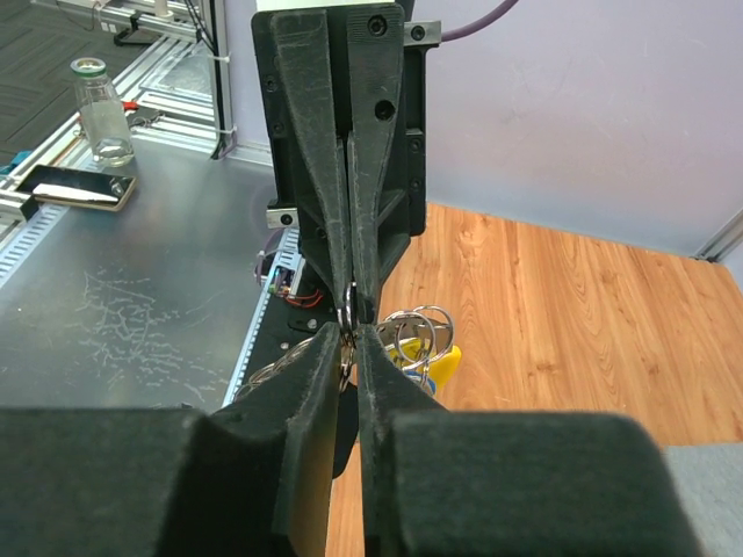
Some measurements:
Question: Going by the picture, should the phone be shifted left or right to make it more off-centre?
(a) right
(b) left
Answer: (b) left

Question: Would lifting the phone straight up in the picture leave it on the right side of the image?
(a) yes
(b) no
Answer: (b) no

